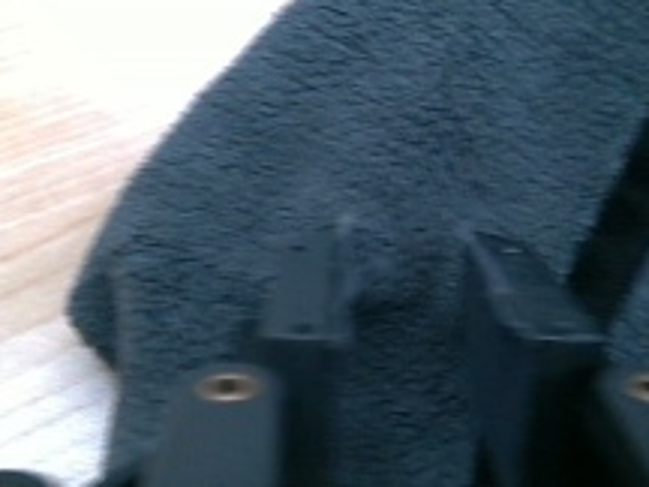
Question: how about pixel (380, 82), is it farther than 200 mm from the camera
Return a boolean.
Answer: False

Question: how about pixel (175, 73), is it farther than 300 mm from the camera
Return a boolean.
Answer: False

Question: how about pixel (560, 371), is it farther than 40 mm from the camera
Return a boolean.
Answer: True

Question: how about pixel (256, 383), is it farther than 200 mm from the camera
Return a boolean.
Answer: False

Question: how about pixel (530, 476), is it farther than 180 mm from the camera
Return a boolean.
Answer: False

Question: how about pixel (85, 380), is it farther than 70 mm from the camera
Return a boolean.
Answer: True

